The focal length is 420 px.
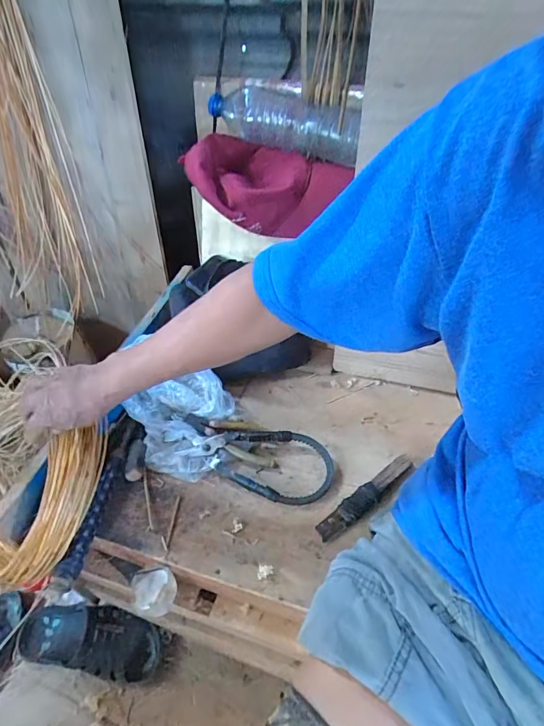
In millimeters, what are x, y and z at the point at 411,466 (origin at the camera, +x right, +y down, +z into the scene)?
(189, 140, 574)

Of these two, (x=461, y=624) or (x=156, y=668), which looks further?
(x=156, y=668)

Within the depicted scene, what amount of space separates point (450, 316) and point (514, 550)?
18.0cm

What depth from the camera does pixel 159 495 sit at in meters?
0.584

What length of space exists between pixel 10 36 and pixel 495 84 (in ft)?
2.546

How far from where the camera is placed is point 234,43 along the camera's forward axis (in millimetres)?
739

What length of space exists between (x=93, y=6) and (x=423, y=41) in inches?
16.20

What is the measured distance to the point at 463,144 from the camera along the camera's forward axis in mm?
215

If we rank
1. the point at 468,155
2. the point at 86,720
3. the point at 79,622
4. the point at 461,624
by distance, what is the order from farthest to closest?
the point at 79,622
the point at 86,720
the point at 461,624
the point at 468,155

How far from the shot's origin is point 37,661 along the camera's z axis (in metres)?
0.697

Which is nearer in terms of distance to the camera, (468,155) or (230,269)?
(468,155)

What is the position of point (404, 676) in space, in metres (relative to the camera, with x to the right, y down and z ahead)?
(0.101, 0.238, 0.322)

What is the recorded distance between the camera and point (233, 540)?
1.757ft

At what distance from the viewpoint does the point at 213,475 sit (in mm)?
597

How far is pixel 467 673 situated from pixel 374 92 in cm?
61.0

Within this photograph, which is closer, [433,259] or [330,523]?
[433,259]

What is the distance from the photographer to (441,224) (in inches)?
9.34

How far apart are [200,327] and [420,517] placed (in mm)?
285

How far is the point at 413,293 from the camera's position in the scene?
11.24 inches

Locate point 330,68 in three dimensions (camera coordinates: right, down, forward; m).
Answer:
(0.093, -0.469, 0.675)

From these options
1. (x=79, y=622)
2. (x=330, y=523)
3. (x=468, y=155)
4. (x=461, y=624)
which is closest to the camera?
(x=468, y=155)

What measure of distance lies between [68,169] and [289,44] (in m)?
0.453

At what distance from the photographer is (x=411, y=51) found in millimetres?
514
